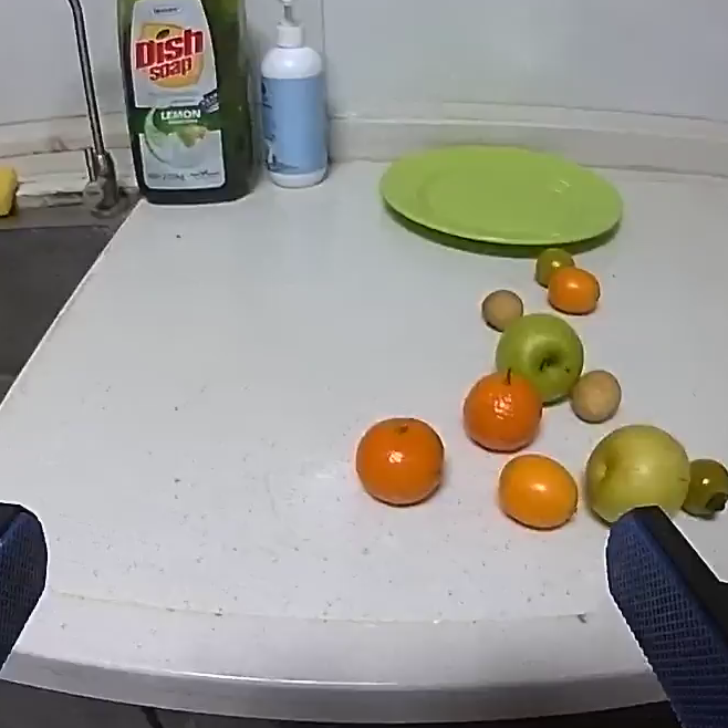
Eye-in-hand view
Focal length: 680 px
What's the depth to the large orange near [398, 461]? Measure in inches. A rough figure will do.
approx. 12 in
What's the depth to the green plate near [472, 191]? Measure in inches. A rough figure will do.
approx. 25 in
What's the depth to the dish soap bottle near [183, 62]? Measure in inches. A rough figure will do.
approx. 22 in
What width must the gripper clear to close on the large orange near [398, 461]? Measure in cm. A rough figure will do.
approx. 4 cm
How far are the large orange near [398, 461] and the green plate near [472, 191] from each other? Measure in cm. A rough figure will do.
approx. 38 cm
